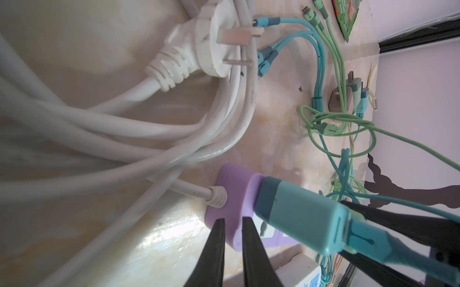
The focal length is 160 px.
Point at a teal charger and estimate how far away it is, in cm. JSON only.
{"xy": [286, 203], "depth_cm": 9.2}
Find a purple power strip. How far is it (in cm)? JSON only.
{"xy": [241, 181], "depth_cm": 10.7}
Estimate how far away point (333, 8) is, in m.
0.26
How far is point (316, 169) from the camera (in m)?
0.26
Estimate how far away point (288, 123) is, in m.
0.19
